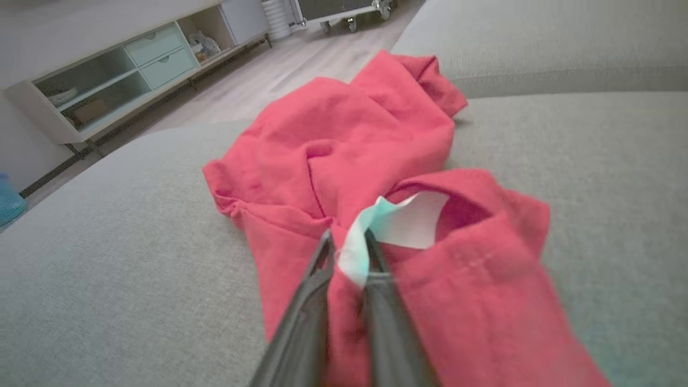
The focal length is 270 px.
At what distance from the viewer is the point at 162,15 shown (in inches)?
77.16

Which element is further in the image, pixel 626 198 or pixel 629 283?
pixel 626 198

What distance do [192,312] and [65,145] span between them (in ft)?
7.415

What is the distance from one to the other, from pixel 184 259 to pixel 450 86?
0.241m

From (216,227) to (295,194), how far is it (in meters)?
0.099

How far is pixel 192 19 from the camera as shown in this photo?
2.173 m

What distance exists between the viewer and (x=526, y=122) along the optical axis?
20.4cm

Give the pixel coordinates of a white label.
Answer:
[409,221]

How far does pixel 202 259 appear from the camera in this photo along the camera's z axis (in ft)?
0.571

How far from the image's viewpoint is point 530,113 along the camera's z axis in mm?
216

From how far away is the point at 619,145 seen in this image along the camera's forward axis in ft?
0.530

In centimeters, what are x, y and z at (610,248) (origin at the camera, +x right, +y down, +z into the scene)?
(12.0, 1.5, 11.5)

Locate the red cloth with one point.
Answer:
(344, 134)

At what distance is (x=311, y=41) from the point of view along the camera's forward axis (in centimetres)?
237.1

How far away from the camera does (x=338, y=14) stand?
84.17 inches

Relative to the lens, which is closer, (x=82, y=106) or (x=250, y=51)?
(x=82, y=106)

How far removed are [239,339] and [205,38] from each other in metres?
2.758

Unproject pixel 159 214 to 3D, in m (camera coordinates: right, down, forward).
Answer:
(-0.160, 0.000, 0.228)

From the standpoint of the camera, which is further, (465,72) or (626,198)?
(465,72)
